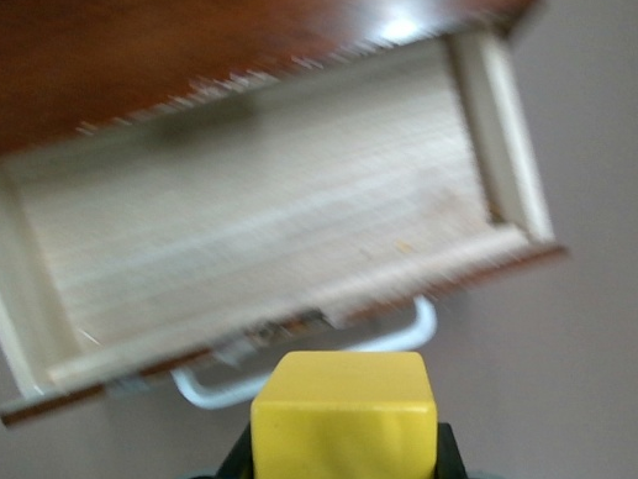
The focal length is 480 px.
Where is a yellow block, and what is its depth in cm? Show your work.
Position in the image: (344, 421)
Endpoints: (254, 460), (435, 460)
Size in pixels = 435 - 254 = 181 px
Real size ≈ 4.8 cm
Depth = focal length · real size / size in pixels = 480 · 4.8 / 181 = 12.7 cm
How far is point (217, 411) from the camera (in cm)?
45.4
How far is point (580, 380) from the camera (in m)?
0.48
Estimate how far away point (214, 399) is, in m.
0.31
